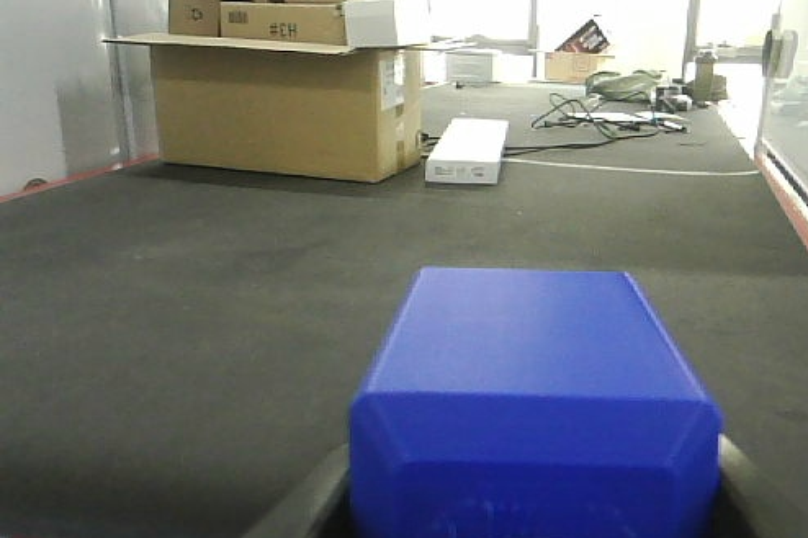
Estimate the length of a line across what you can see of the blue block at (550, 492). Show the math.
Physical span ≈ 4.5 cm
Endpoints: (350, 492), (715, 492)
Apparent span = 715 - 350 = 365 px
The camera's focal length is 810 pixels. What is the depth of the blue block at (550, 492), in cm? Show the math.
Depth = focal length * physical span / apparent span = 810 * 4.5 / 365 = 10.0 cm
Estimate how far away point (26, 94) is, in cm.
142.1
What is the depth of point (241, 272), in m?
1.012
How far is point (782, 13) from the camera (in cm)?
203.6
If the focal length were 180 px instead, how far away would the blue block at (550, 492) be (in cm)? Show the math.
Depth = focal length * physical span / apparent span = 180 * 4.5 / 365 = 2.2 cm
